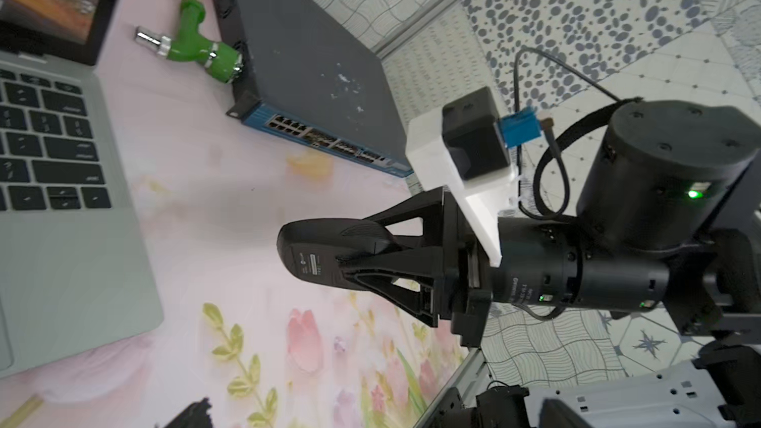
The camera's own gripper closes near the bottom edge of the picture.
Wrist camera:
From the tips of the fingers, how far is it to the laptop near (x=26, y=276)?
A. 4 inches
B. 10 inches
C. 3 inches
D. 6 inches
B. 10 inches
